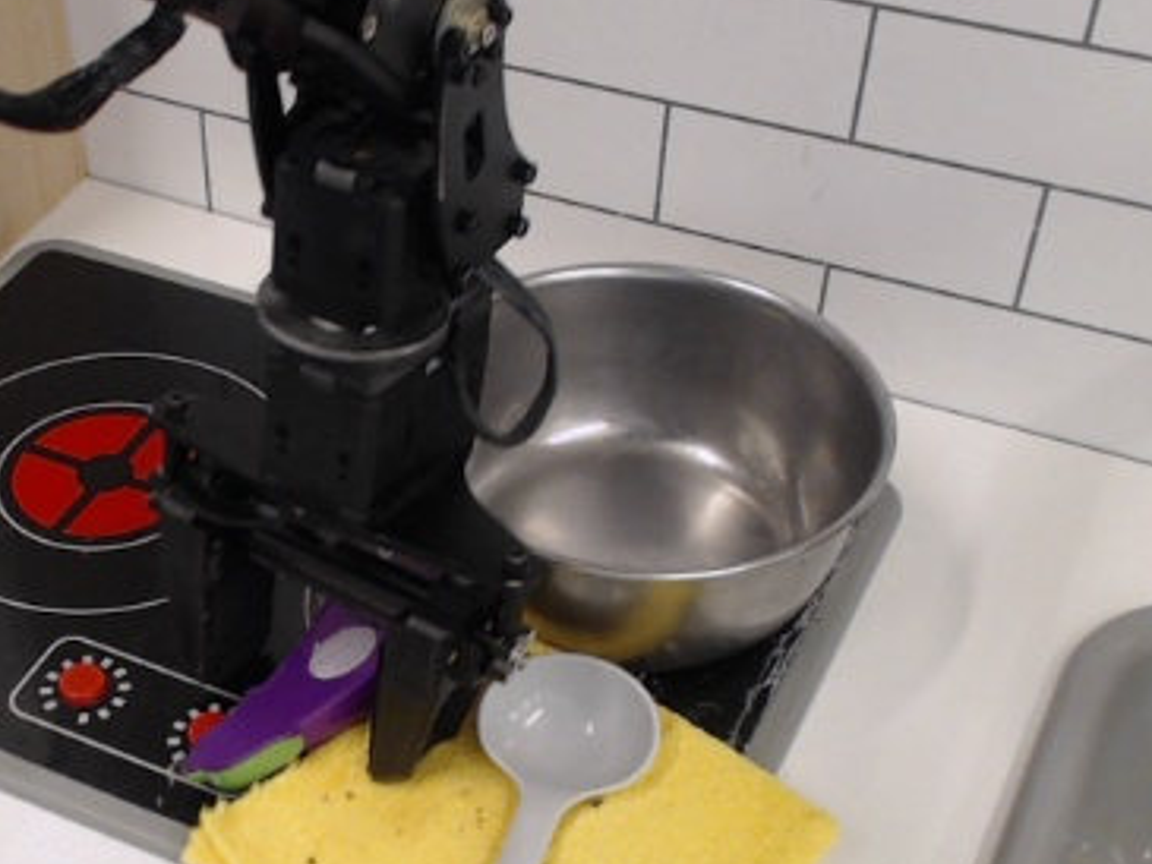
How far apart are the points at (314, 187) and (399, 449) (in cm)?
6.3
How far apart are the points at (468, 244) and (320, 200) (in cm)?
3.1
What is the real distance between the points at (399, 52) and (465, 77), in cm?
2.0
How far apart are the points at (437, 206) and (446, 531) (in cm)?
7.7
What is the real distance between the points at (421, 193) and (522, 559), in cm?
8.1
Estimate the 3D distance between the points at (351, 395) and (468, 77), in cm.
7.2
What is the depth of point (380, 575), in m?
0.42
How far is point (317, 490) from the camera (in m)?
0.41
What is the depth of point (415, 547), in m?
0.41
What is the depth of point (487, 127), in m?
0.36
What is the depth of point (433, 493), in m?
0.42
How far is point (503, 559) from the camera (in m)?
0.40
